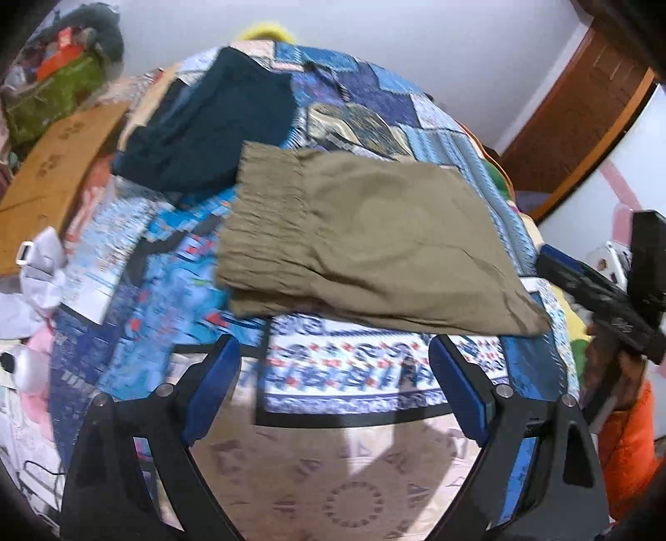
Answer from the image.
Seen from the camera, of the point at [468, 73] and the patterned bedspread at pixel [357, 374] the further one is the point at [468, 73].
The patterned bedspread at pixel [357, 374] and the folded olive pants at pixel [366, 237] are 9.6 cm apart.
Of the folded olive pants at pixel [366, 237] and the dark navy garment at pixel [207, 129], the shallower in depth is the folded olive pants.
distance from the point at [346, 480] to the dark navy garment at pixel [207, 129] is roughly 42.7 cm
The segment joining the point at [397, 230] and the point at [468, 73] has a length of 191.4 cm.
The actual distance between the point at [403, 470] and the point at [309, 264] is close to 12.5 cm.
